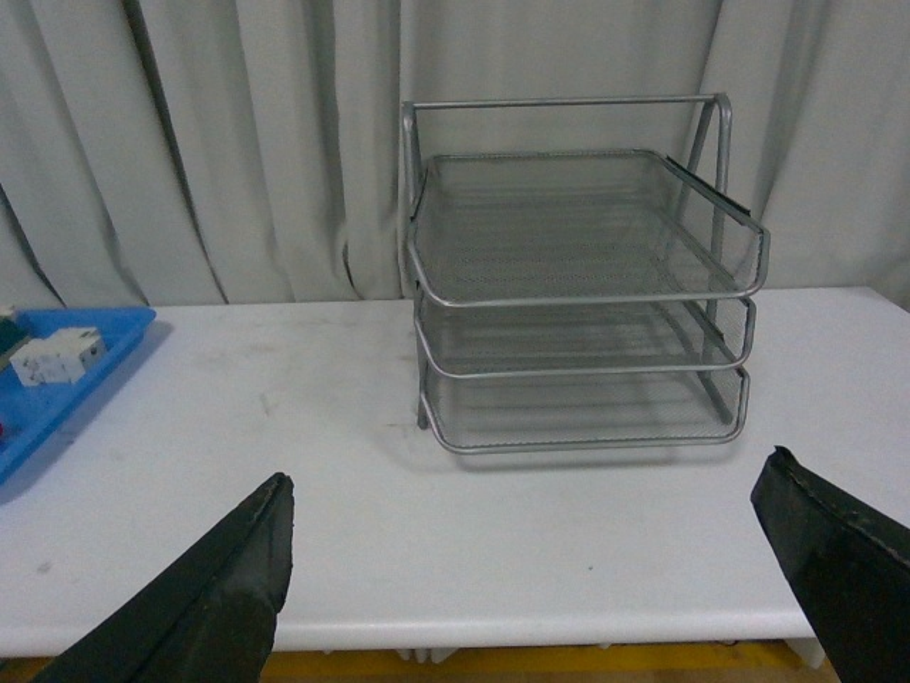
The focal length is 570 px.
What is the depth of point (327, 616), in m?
0.367
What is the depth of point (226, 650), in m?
0.076
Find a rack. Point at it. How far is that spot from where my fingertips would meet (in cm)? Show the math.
Where the fingertips would meet: pixel (500, 475), depth ≈ 10.0 cm
Rack: pixel (649, 333), depth ≈ 63.2 cm
Forward = object depth - fingertip depth = 63.2 - 10.0 = 53.2 cm
Right of the fingertips ≈ 20.8 cm
Down from the fingertips ≈ -3.9 cm
Distance = √(forward² + right² + down²) = √(53.2² + 20.8² + (-3.9)²) = 57.3 cm
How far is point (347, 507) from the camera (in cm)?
44.7
